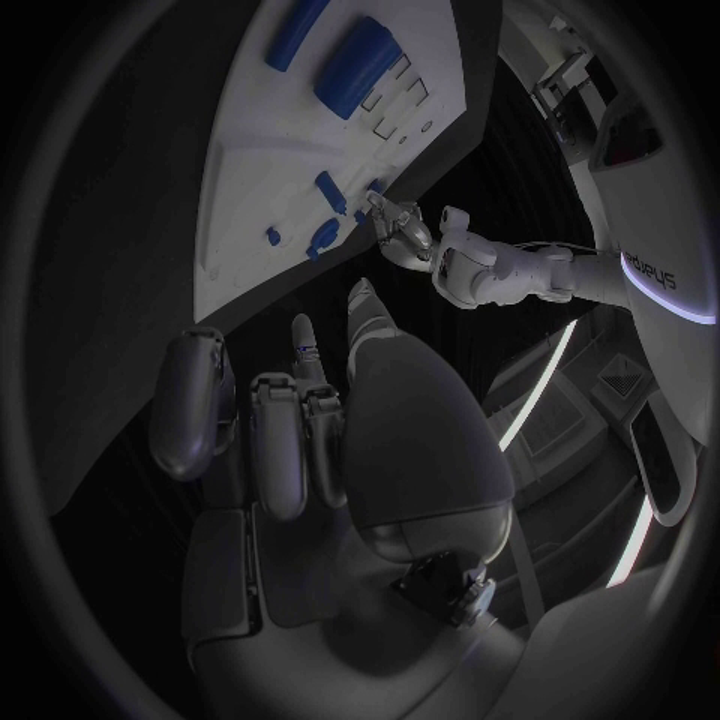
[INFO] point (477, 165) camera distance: 859 mm
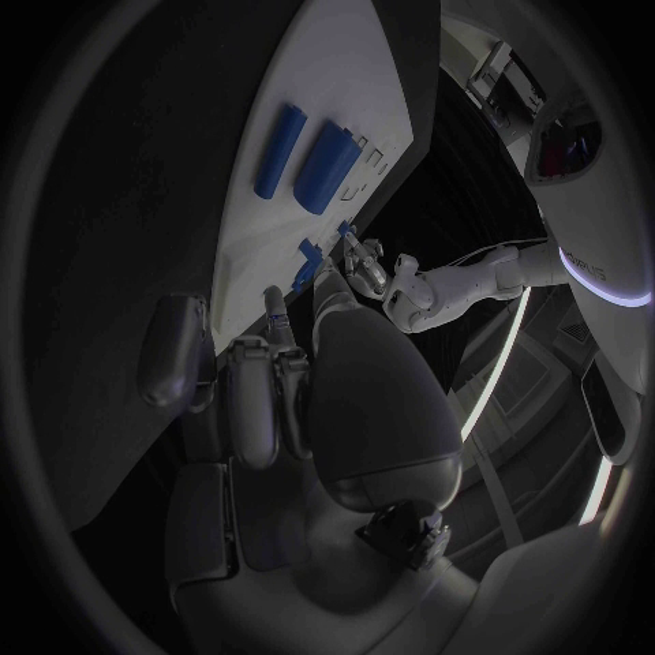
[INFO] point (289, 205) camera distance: 167 mm
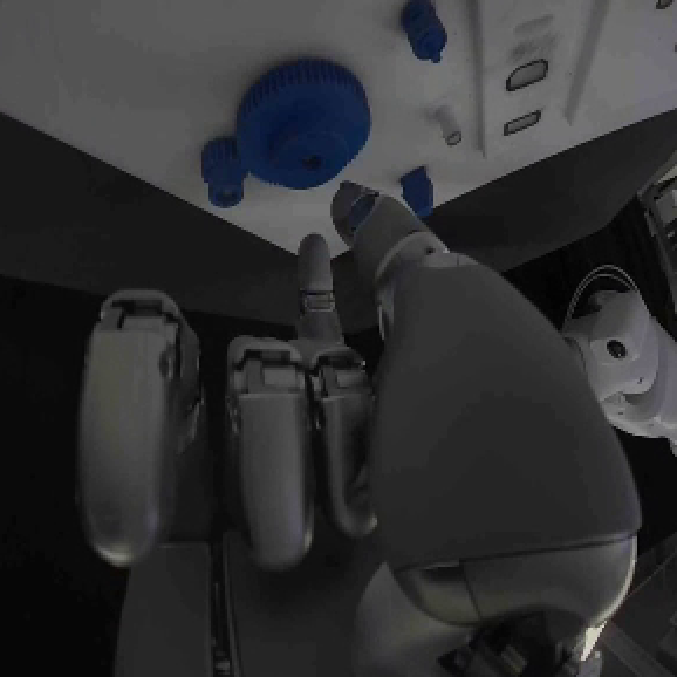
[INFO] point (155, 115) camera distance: 103 mm
